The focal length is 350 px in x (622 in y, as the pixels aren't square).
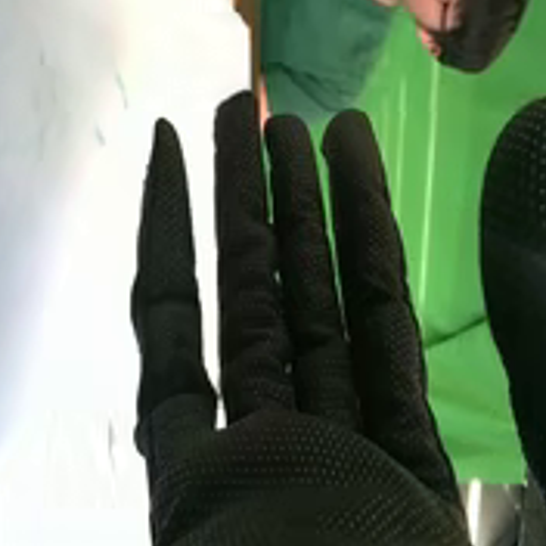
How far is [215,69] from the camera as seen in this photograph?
1.201ft

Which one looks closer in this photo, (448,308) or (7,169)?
(7,169)

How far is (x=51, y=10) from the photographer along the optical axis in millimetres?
157

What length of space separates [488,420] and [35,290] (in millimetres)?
1831

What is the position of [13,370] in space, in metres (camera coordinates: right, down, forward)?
(-0.105, 0.022, 0.148)

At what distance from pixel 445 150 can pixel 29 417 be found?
58.72 inches

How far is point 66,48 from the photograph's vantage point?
6.55 inches

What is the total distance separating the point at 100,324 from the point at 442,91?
4.715 feet

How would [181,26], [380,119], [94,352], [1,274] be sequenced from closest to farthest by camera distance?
[1,274], [94,352], [181,26], [380,119]

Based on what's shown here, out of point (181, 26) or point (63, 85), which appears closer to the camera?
point (63, 85)

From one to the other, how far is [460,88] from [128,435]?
1464 mm

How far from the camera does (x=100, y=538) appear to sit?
0.208 meters

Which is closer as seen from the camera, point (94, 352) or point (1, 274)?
point (1, 274)

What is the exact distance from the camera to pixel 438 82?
1.333 meters

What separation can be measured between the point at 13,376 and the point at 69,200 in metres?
0.050

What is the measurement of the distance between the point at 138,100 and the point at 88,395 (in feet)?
0.342

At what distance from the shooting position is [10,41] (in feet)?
0.456

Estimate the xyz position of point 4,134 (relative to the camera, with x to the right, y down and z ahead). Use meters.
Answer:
(-0.102, -0.030, 0.139)

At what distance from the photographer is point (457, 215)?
141.0cm

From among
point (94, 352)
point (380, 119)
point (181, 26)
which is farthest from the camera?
point (380, 119)

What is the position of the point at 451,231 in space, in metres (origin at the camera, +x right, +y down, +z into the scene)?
(0.749, -0.099, 1.420)

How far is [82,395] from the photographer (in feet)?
0.616

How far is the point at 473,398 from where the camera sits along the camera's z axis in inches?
61.17
